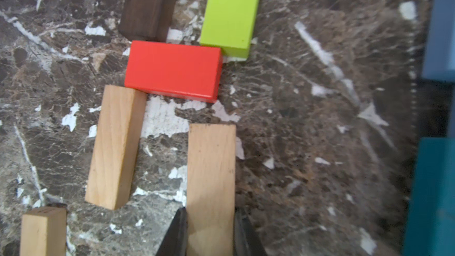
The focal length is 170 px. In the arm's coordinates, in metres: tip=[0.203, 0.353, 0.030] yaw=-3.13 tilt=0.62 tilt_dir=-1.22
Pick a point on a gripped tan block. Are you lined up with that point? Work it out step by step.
Gripped tan block: at (211, 168)
Going straight down, the gripper lands at: (210, 218)
Error right in the image ≈ 0.002 m
Error up in the image ≈ 0.027 m
Image right, in the arm's axes = (cos(yaw), sin(yaw)) = (cos(-3.13), sin(-3.13)) = (-1.000, -0.012)
Image up, in the arm's axes = (-sin(yaw), cos(yaw)) = (0.012, -1.000)
Move = error right × image right + error up × image up = 0.002 × (-1.000, -0.012) + 0.027 × (0.012, -1.000) = (-0.002, -0.027) m
Goal = tip + move = (0.203, 0.353) + (-0.002, -0.027) = (0.201, 0.326) m
Length of the move = √((-0.002)² + (-0.027)²) = 0.027 m
Lined up (within 0.02 m)? 0.027 ≥ 0.02, so no
